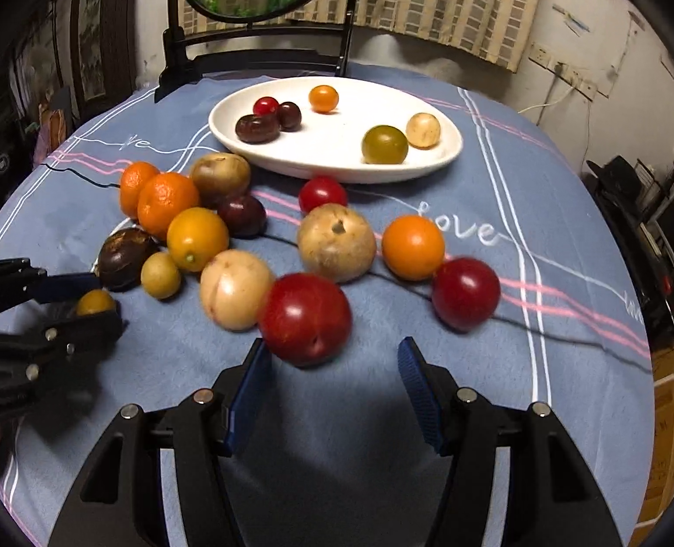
the spot at pixel (x=163, y=365) z-depth (inches): 4.4
the spot at pixel (x=293, y=415) observed depth (inches): 4.3
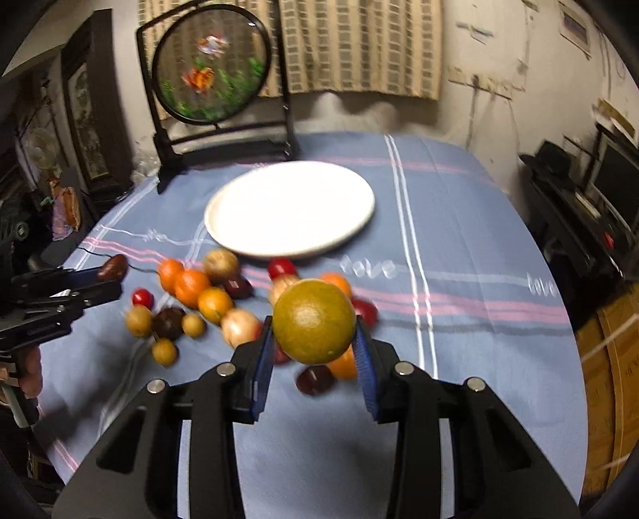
the spot at pixel (x=124, y=215) z-depth (inches): 17.3
the spot at pixel (x=311, y=276) observed depth (inches): 11.3
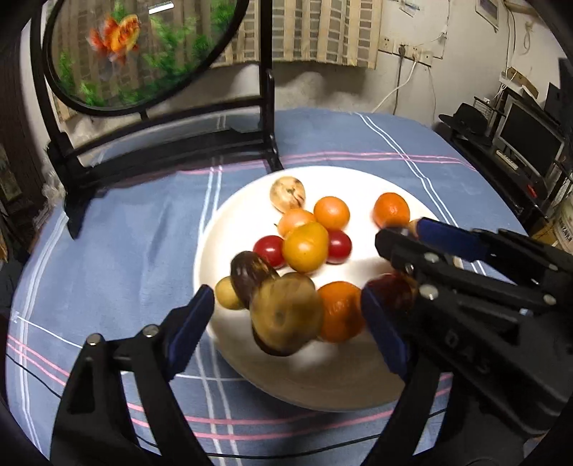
the spot at pixel (x=373, y=172) z-depth (inches): 11.6
the spot at pixel (x=205, y=81) observed depth (inches): 27.9
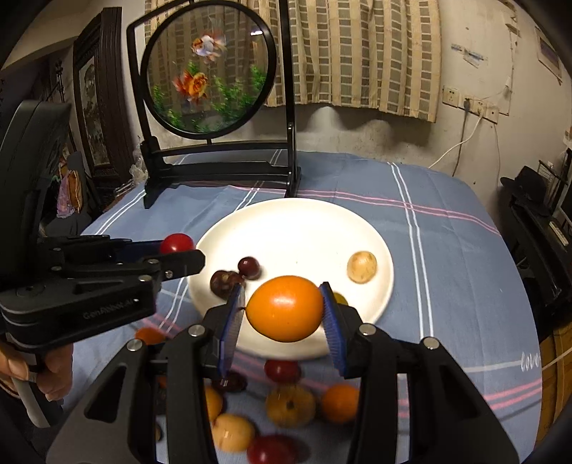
the spot at pixel (x=283, y=171) z-depth (inches): 16.4
the spot at pixel (x=306, y=248) observed depth (inches): 12.2
